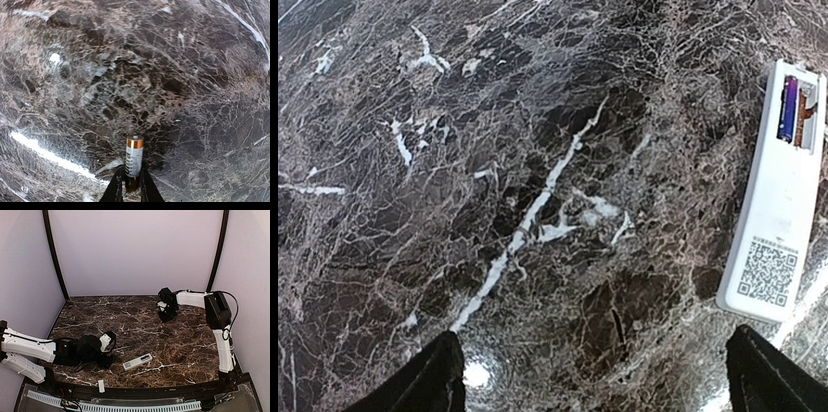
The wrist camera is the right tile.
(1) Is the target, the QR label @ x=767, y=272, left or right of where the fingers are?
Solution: Right
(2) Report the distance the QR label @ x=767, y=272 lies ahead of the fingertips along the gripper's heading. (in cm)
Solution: 5.5 cm
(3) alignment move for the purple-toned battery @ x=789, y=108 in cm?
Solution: Right 11.1 cm and up 3.4 cm
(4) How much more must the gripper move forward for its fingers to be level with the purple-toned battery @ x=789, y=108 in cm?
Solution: 12.1 cm
